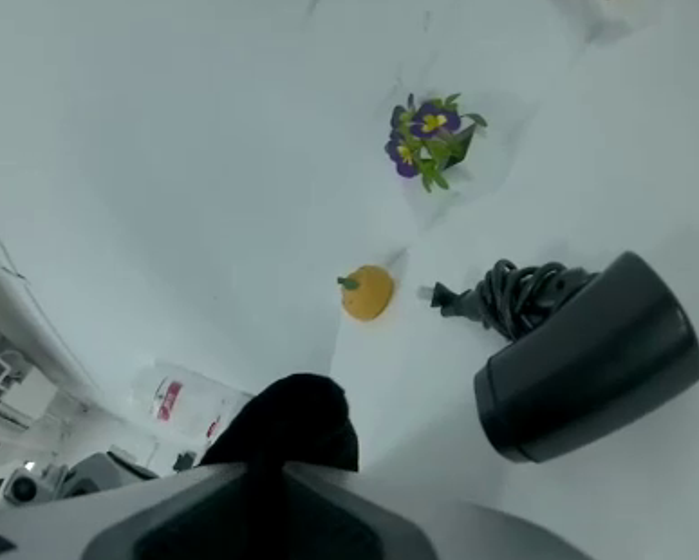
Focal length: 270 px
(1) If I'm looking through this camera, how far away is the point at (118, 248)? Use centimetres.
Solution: 59.5 centimetres
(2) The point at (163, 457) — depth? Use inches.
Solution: 135.1 inches
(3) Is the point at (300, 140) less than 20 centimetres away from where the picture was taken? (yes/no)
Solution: no
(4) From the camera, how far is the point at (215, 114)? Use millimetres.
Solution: 382 millimetres
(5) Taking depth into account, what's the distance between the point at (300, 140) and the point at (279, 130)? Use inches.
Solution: 1.4 inches
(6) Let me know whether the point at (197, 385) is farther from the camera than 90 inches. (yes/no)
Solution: no
